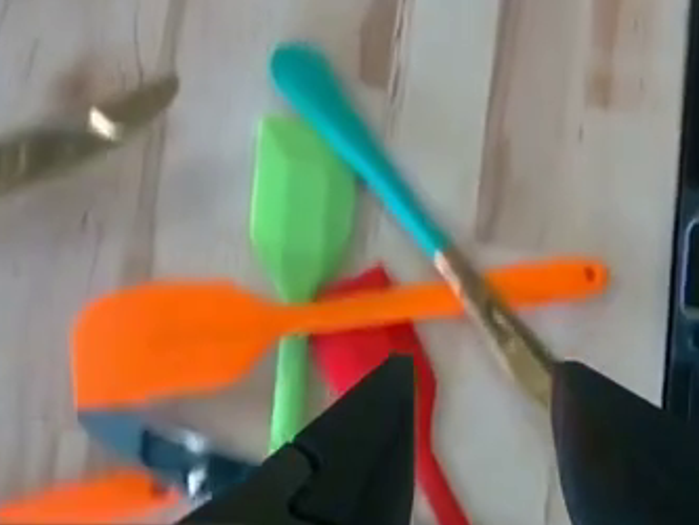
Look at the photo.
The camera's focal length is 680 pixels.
Seen from the wrist camera, should the robot steer its gripper left or right to approach the orange handle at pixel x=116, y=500? -> left
If a hook dragged the orange handle horizontally until it reached the nearer side edge of the picture, would it move right or left? -> left
